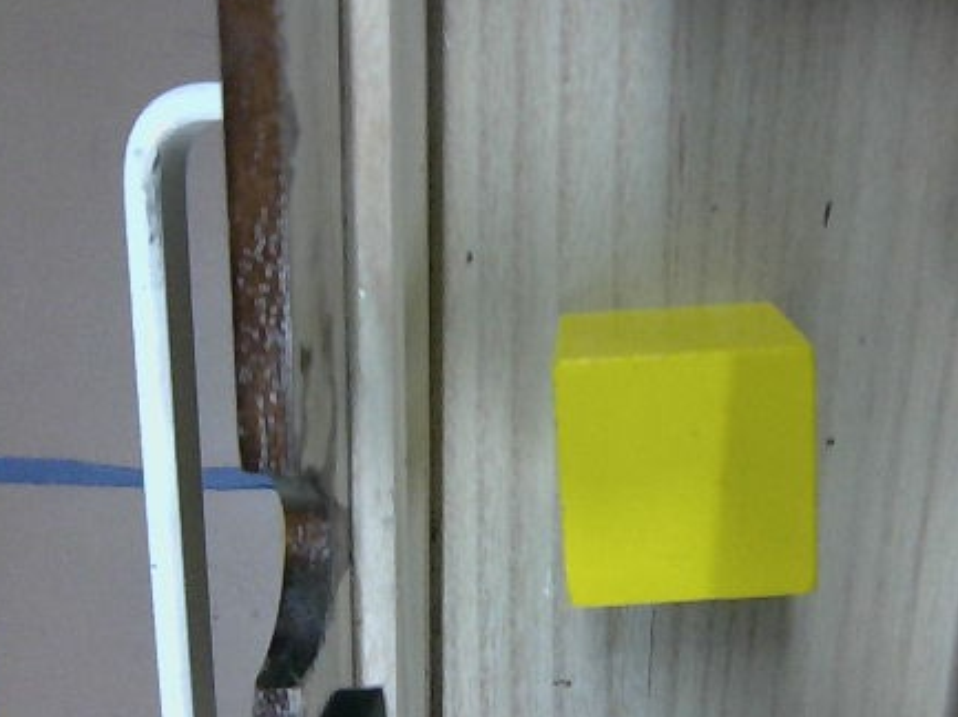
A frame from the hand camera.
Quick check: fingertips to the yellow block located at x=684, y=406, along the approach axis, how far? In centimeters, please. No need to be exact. 4 cm
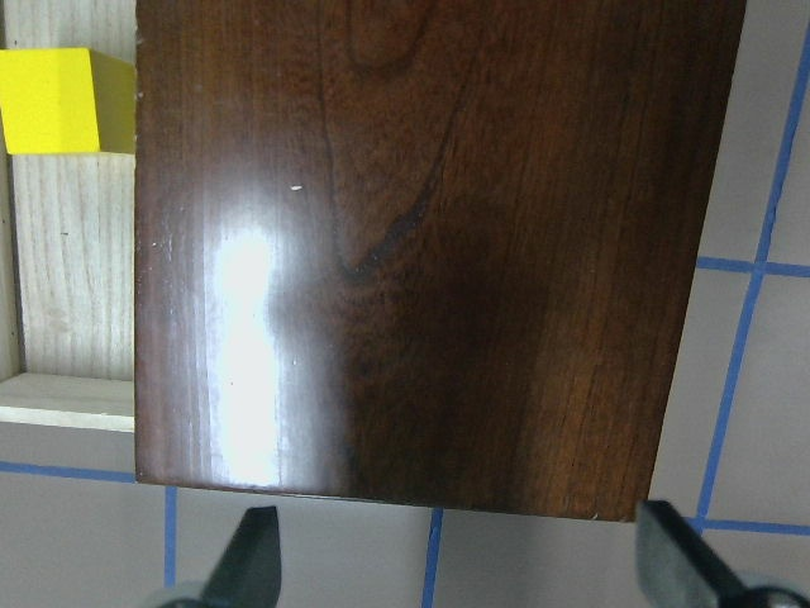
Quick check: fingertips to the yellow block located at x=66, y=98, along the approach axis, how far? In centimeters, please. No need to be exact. 15 cm
